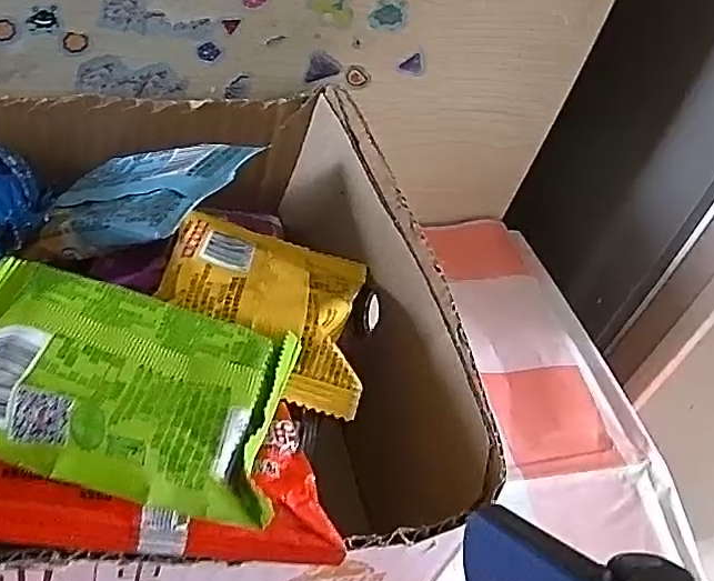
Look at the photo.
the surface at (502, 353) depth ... 0.36 m
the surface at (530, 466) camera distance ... 0.32 m
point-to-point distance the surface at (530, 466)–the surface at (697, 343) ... 0.13 m
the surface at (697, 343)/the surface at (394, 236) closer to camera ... The surface at (394, 236)
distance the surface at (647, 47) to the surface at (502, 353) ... 0.20 m
